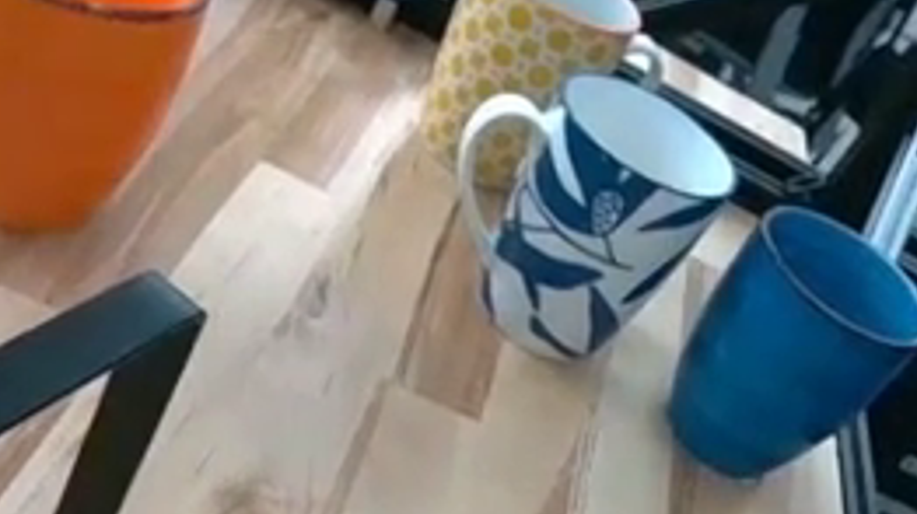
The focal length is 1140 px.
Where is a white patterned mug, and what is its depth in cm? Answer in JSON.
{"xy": [621, 194], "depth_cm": 45.4}
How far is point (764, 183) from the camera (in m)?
0.738
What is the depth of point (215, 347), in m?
0.419
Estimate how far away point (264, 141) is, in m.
0.526
